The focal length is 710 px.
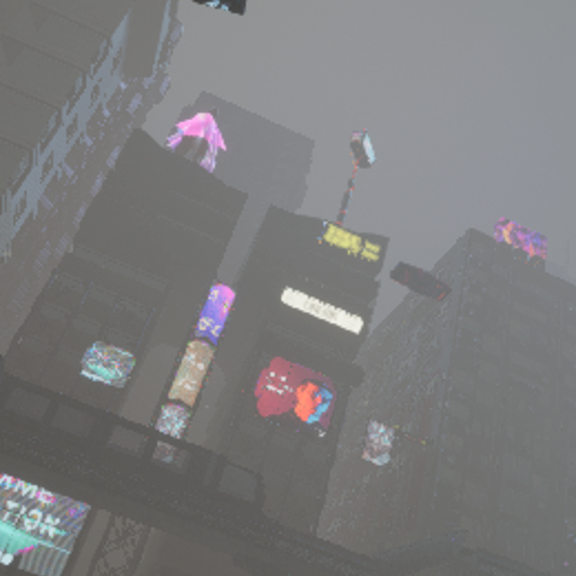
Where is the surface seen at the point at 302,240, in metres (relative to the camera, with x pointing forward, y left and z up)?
(65.41, -1.35, 4.44)

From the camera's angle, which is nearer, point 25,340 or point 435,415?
point 25,340

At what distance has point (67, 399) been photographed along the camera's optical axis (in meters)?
41.6

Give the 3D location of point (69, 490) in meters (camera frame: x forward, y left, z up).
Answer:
(42.30, 12.91, -11.98)

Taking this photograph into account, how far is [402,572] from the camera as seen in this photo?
43.1 metres

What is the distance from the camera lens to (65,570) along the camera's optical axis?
4607 centimetres

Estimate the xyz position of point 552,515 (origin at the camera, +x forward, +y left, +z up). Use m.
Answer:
(59.90, -22.52, -19.26)

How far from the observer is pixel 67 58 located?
7323cm

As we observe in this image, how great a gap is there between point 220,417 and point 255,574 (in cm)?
2320

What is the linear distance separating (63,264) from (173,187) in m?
12.7

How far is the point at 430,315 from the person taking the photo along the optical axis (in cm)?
7305

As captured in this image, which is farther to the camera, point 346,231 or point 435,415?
point 346,231

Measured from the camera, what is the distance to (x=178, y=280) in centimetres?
6263

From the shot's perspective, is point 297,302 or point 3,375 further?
point 297,302

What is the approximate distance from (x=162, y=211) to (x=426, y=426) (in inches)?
1181

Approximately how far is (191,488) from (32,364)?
16914 mm

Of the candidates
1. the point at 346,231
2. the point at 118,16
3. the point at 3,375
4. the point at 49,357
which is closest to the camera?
the point at 3,375

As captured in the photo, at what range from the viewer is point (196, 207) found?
208 ft

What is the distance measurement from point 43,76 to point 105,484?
4754cm

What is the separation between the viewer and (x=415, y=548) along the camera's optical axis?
4423 cm

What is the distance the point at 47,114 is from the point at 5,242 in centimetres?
1324

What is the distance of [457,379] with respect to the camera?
204ft

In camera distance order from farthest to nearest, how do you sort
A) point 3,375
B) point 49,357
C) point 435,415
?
point 435,415
point 49,357
point 3,375
